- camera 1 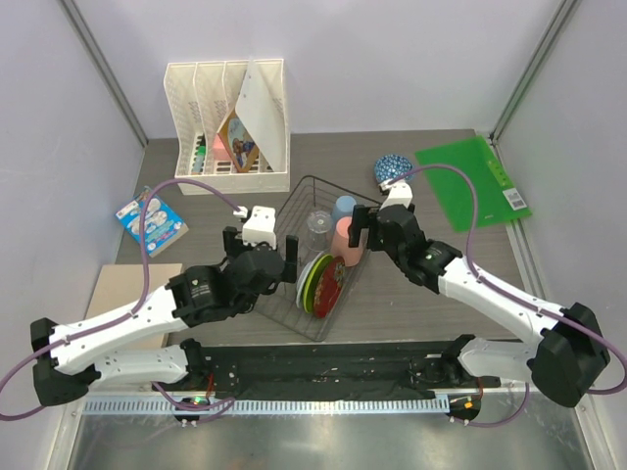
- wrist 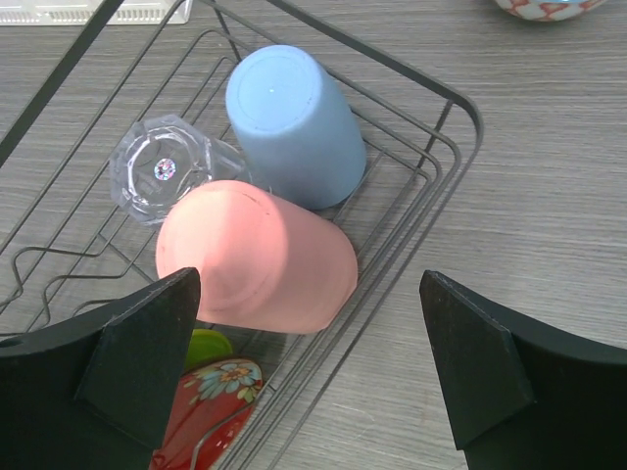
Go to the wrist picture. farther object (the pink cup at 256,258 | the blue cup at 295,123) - the blue cup
